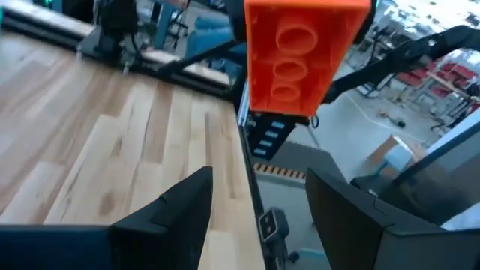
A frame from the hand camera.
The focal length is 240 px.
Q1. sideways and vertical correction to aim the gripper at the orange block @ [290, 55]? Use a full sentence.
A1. The sideways and vertical offset from the gripper's axis to the orange block @ [290, 55] is 6 mm right and 53 mm up.

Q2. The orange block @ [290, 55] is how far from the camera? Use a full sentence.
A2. The orange block @ [290, 55] lies at roughly 79 mm from the camera.

